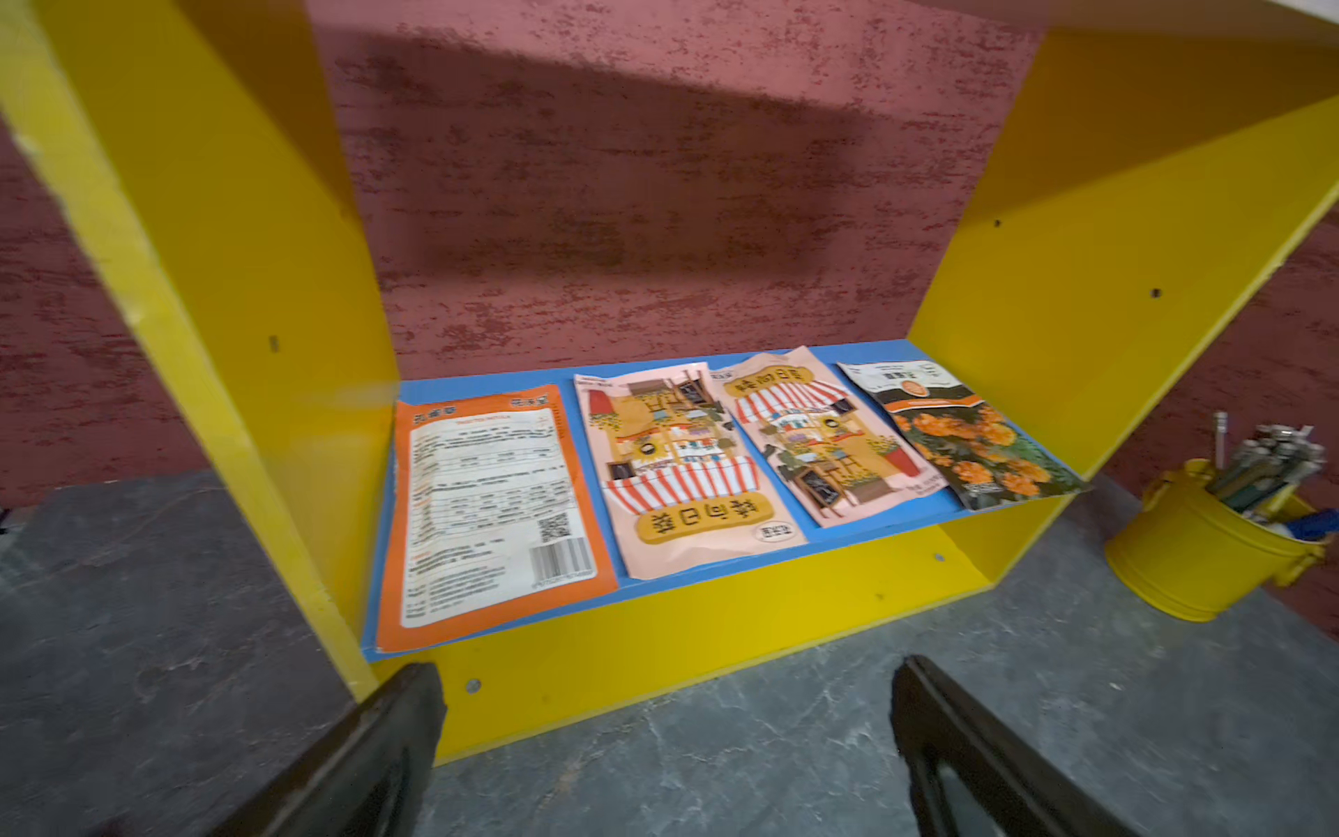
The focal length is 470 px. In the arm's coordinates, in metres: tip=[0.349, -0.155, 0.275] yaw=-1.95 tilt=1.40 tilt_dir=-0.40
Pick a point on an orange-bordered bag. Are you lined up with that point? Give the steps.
Orange-bordered bag: pixel (493, 507)
Spot straight below the gripper: below the picture
Offset right in the picture ~ -0.086 m
Offset up in the picture ~ 0.145 m
Picture right, in the arm's axes = (cos(yaw), sin(yaw)) = (cos(-1.95), sin(-1.95)) = (-0.370, -0.929)
Picture up, in the arm's axes = (-sin(yaw), cos(yaw)) = (0.929, -0.370)
Move = offset right * picture right + offset up * picture up = -0.086 * (-0.370, -0.929) + 0.145 * (0.929, -0.370) = (0.167, 0.026) m
Target = tip + move = (0.349, -0.155) + (0.167, 0.026) = (0.516, -0.129) m
Distance to move = sqrt(0.167**2 + 0.026**2) = 0.169 m
Lined up (within 0.02 m)? 0.169 >= 0.02, so no
